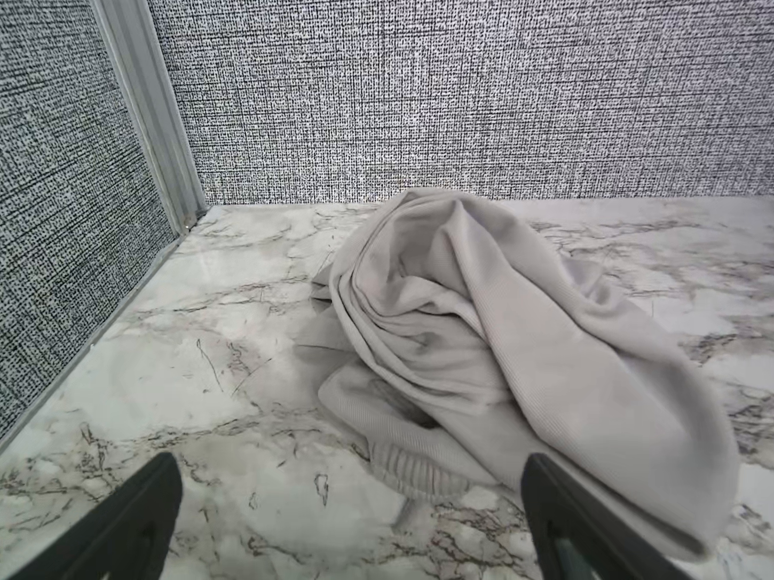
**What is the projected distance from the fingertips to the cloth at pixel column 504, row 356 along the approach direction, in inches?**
about 2.4 inches

